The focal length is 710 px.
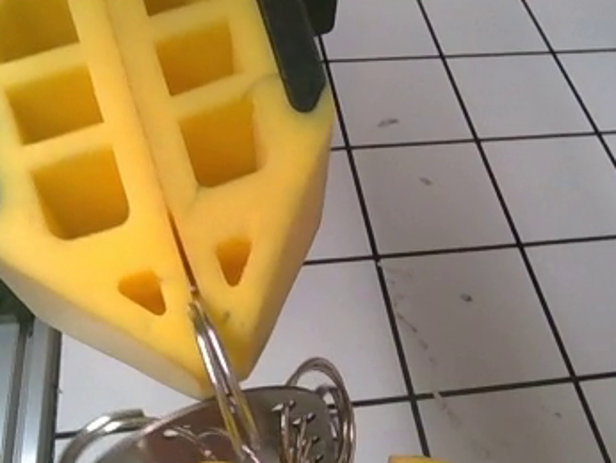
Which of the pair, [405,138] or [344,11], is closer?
[405,138]

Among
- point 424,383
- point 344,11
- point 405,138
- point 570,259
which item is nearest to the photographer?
point 424,383

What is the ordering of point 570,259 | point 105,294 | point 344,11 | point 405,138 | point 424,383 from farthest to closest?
point 344,11 > point 405,138 > point 570,259 > point 424,383 > point 105,294

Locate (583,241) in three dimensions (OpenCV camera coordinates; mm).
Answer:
(188, 7, 483)

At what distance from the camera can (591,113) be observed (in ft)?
1.861

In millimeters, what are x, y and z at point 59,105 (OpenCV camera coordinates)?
(-33, -17, 92)

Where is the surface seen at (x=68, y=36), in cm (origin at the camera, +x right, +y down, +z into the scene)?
(-3.3, -2.7, 9.7)

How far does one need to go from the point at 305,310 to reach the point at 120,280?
350 millimetres

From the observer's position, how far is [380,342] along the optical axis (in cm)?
42.3

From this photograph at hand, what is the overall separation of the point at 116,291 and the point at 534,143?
19.71 inches

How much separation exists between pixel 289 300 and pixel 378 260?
67 mm

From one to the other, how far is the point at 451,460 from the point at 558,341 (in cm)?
10.8

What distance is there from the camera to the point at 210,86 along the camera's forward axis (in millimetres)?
92

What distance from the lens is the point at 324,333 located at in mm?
425

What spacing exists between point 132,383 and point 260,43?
33.2 centimetres

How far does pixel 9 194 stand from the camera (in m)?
0.085

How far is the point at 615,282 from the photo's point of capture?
46.4 centimetres

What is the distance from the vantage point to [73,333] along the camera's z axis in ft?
0.337

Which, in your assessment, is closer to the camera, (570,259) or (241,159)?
(241,159)

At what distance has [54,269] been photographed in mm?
85

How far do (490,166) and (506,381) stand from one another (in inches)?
6.89

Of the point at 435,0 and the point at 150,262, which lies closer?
the point at 150,262

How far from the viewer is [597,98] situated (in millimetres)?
579
